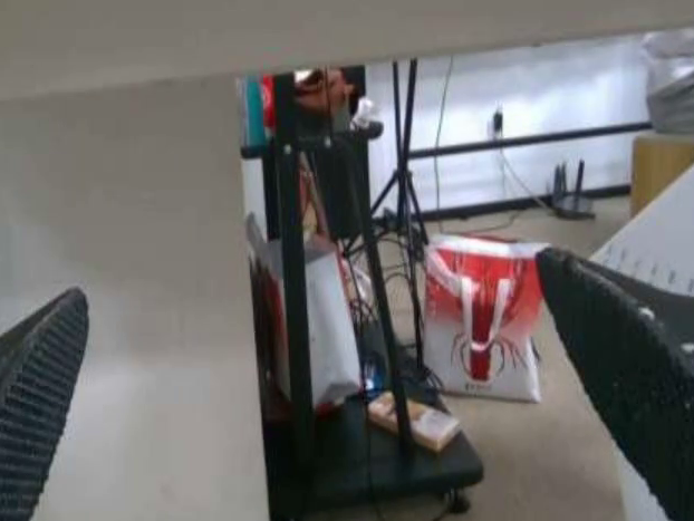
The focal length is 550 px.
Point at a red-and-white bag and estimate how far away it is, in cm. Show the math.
Location: (484, 293)
Edge pixels: (425, 316), (537, 319)
Apparent span = sqrt((537 - 425)**2 + (319 - 316)**2) = 112 px
Real span ~ 26.4 cm
Depth = focal length * real span / apparent span = 550 * 26.4 / 112 = 129.6 cm
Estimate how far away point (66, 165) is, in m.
0.814
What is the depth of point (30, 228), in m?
0.825
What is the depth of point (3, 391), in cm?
8.3
